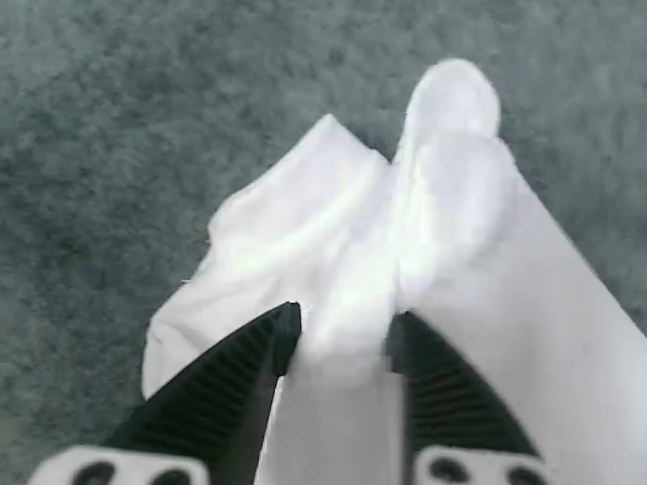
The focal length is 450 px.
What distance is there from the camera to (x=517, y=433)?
0.274ft

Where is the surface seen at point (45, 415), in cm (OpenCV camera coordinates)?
(-10.5, 6.3, 16.6)

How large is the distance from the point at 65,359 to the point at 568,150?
0.20m

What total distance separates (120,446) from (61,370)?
10.9 centimetres

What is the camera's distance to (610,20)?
6.87 inches

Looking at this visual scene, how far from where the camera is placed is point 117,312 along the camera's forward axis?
0.545ft

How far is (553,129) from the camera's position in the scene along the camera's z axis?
17.6cm

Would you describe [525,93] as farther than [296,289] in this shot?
Yes

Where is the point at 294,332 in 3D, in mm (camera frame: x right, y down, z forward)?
(-11, 25, 124)

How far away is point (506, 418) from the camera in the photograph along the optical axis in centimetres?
8.7

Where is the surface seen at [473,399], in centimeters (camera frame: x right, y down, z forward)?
(2.8, 3.2, 9.3)

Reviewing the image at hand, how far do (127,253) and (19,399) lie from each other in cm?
6.6

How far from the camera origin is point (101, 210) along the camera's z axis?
0.537 feet

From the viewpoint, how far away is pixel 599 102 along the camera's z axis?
17.6 centimetres

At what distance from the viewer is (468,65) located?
172 mm

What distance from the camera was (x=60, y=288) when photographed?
16.4cm

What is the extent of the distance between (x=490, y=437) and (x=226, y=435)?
0.157ft

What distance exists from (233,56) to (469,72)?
8.7 cm

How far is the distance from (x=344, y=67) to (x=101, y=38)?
0.09 metres
